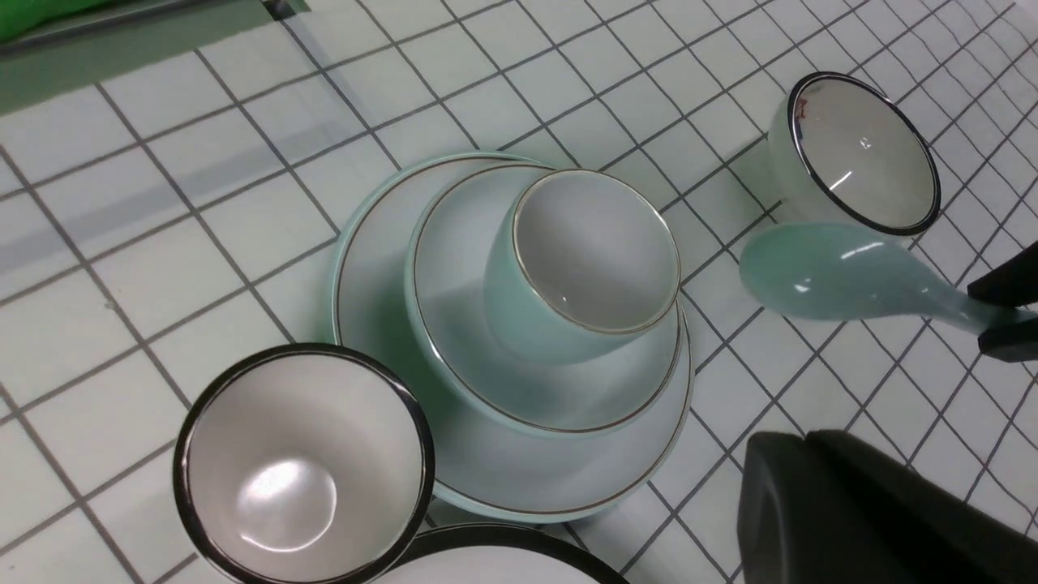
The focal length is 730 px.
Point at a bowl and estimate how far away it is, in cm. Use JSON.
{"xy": [304, 471], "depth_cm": 27.9}
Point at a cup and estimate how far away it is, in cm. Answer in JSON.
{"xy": [581, 278], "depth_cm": 33.2}
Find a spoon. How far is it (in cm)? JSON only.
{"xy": [823, 270], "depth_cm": 26.2}
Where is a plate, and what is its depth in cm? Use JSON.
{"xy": [578, 400], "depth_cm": 32.2}
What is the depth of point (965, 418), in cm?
45.0
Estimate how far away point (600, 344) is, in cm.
26.9
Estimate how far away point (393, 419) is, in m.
0.244
